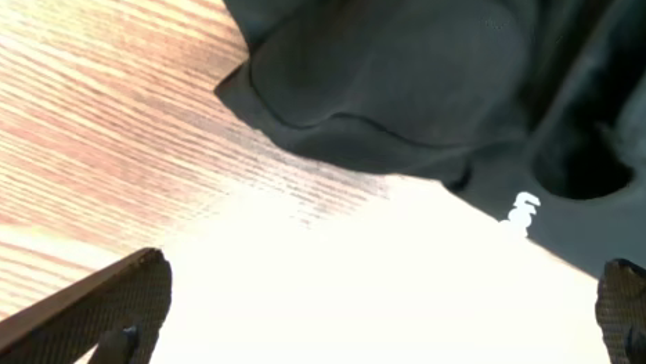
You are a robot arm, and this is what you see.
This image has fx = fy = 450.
Input: Would a sideways shift to the camera's left take the gripper toward or away from the small white logo at 519,220?
Output: away from
Input: To get the small white logo at 519,220 more centred, should the arm rotate the camera a bit right?
Output: yes
Input: If you push the black cloth at 534,29 toward the centre of the photo, on which side of it are you, left or right?
Output: right
